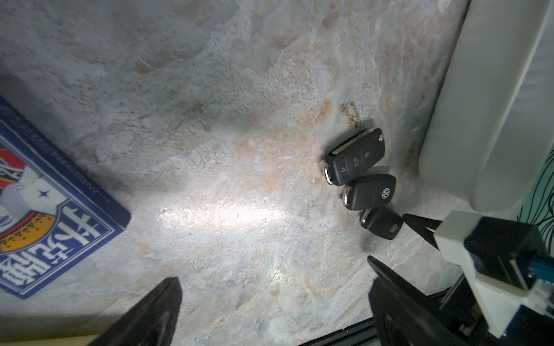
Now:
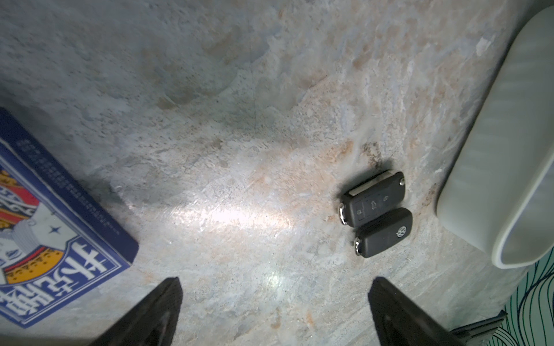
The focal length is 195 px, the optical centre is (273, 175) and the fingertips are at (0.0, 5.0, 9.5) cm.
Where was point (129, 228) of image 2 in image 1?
[120, 198]
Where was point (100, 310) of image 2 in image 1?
[98, 284]
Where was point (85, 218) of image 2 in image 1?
[73, 182]
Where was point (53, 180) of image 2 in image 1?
[37, 145]
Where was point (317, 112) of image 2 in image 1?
[293, 72]
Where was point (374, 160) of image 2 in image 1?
[353, 120]
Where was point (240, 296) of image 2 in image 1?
[237, 264]
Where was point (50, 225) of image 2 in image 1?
[38, 188]
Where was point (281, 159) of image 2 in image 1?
[263, 122]
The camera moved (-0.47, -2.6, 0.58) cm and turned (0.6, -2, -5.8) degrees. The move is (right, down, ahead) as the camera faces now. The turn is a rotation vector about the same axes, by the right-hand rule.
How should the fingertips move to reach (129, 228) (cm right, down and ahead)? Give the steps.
In image 1: (120, 198)
Lens distortion: small
With the camera's turn undone = (120, 198) rotated by (-0.6, 2, 5.8) degrees = (129, 185)
Disparity in y = 185 - 228 = -43 px
Pixels from centre = 185 - 175 = 10 px
Depth = (focal length * move down - pixels from centre * move ahead) / disparity = (195 * (-2.6) - 10 * 0.58) / (-43) = (-507 - 5.8) / (-43) = -512.8 / (-43) = 11.9 cm
Right of the camera ≈ -8.8 cm
Down from the camera ≈ 3.0 cm
Offset = (right, down, depth) - fingertips = (-8.8, 3.0, 11.9) - (0.0, 5.0, 9.5) = (-8.8, -2.0, 2.4) cm
Between the fingers? no
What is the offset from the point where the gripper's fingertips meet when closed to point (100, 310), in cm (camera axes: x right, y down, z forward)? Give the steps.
In image 1: (98, 284)
Lens distortion: small
With the camera's turn undone = (98, 284) rotated by (-0.6, 2, 5.8) degrees = (99, 266)
Disparity in y = 266 - 310 = -44 px
Pixels from centre = 266 - 175 = 91 px
Depth = (focal length * move down - pixels from centre * move ahead) / disparity = (195 * (-2.6) - 91 * 0.58) / (-44) = (-507 - 52.78) / (-44) = -559.78 / (-44) = 12.7 cm
Right of the camera ≈ -11.4 cm
Down from the camera ≈ 8.3 cm
Offset = (right, down, depth) - fingertips = (-11.4, 8.3, 12.7) - (0.0, 5.0, 9.5) = (-11.4, 3.3, 3.2) cm
Between the fingers? no
